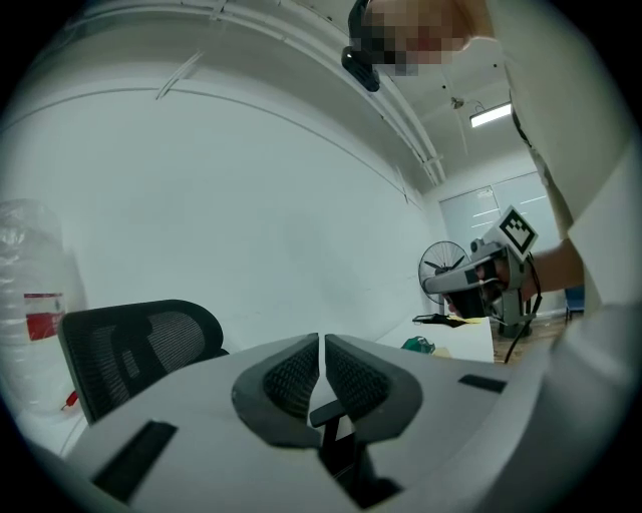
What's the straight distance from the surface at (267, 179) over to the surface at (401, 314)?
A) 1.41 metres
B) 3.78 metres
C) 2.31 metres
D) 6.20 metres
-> A
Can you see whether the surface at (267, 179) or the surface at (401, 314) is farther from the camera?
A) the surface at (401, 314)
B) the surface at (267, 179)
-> A
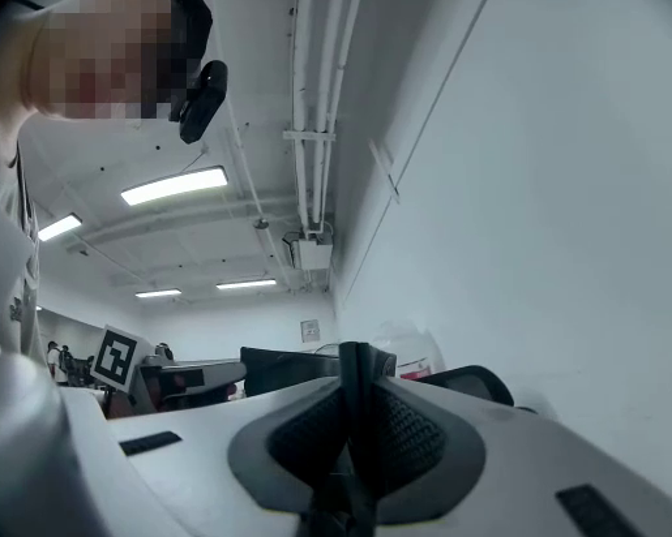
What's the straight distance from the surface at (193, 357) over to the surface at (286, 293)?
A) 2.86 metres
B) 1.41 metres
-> A
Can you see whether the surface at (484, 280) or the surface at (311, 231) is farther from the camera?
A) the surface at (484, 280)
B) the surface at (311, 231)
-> B
